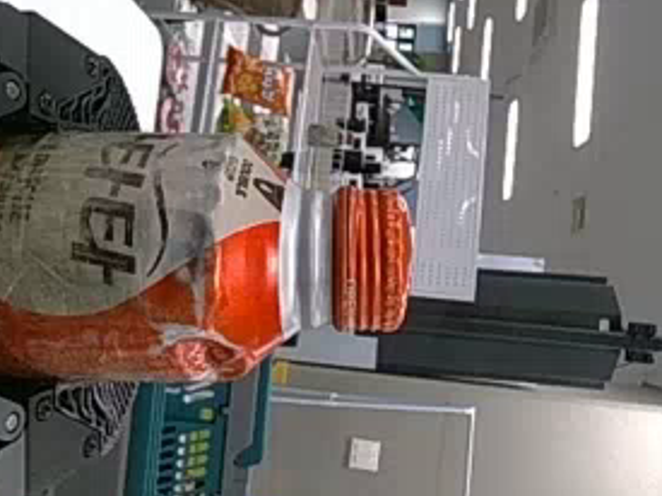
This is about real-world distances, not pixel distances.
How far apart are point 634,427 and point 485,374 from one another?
1.019 meters

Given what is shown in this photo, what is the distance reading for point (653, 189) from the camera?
3046 mm

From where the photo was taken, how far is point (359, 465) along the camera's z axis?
7.307ft

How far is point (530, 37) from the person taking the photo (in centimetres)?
600.4

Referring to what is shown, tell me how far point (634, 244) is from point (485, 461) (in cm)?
180.8

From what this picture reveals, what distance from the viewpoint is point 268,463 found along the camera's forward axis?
7.450 feet

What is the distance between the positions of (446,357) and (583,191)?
3008mm

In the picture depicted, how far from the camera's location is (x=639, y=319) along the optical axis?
2.978 m

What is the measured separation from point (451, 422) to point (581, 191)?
102.47 inches

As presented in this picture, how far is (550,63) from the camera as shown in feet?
17.104

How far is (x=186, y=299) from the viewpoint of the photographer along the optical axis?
0.116 m

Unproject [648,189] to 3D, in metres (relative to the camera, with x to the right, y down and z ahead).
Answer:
(1.900, -0.353, 3.104)

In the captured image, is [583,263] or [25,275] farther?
[583,263]

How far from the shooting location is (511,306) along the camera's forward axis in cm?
154.2

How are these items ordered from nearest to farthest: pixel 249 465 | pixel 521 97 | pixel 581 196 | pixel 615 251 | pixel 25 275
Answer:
pixel 25 275 < pixel 249 465 < pixel 615 251 < pixel 581 196 < pixel 521 97

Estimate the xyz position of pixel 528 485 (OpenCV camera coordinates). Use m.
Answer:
(0.823, 0.990, 2.147)

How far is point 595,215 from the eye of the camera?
3729 mm

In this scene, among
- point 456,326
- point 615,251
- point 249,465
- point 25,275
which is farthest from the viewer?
point 615,251

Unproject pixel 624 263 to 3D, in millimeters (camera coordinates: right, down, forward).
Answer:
(1830, 98, 3232)

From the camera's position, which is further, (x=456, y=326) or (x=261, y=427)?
(x=456, y=326)

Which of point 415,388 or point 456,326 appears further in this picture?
point 415,388

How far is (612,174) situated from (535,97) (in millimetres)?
2220

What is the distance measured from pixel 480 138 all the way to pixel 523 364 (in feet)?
2.292
